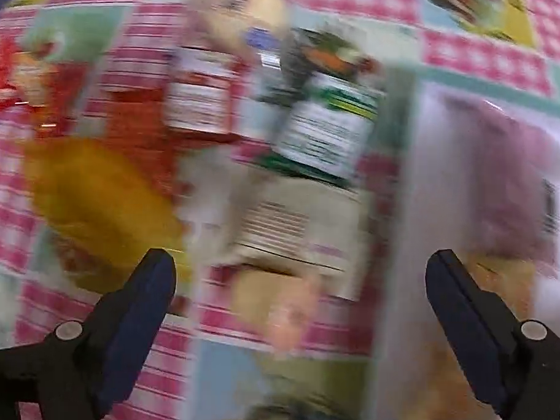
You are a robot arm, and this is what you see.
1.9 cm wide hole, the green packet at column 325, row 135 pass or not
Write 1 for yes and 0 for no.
0

